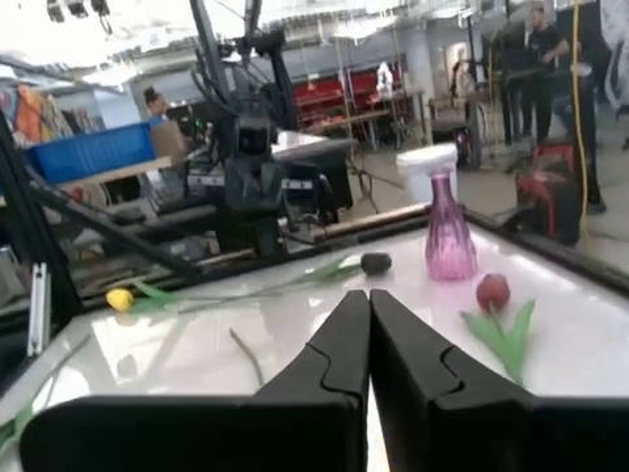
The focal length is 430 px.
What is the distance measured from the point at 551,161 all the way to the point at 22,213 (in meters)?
4.274

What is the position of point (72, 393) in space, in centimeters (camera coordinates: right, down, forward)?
(-28.9, 18.9, 51.0)

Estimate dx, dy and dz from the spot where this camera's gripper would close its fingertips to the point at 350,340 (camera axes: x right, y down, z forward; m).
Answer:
(-0.008, -0.001, -0.033)

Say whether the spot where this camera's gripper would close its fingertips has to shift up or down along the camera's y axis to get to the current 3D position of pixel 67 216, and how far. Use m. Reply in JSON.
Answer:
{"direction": "up", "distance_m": 0.052}

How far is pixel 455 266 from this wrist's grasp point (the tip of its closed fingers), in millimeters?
490

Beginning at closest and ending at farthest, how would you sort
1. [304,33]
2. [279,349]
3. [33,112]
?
[279,349], [33,112], [304,33]

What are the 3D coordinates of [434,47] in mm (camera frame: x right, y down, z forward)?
(1397, -2183, 4853)

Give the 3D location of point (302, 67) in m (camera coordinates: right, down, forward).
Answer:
(-0.139, -1.957, 4.929)

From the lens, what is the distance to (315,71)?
493.8 centimetres

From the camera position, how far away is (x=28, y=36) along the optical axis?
4.165 meters

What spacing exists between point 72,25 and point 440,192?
484.1cm

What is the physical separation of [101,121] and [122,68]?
0.579m

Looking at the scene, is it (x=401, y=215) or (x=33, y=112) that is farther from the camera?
(x=33, y=112)

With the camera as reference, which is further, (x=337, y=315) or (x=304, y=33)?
(x=304, y=33)

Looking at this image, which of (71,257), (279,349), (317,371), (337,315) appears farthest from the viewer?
(71,257)

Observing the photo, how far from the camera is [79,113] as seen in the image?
14.491 ft

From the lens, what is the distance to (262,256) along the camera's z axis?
78.7 cm

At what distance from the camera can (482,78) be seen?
4.901 meters

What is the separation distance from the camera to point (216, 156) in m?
0.585

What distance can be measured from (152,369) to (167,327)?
0.373 ft

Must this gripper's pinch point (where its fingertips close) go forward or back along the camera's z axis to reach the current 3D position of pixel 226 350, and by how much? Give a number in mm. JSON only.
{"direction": "forward", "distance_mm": 421}

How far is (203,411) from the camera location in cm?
3.5

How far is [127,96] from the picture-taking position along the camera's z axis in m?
4.385

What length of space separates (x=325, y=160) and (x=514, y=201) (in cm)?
280.4

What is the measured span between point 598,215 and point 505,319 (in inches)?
119.57

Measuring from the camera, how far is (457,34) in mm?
4808

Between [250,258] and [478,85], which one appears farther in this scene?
[478,85]
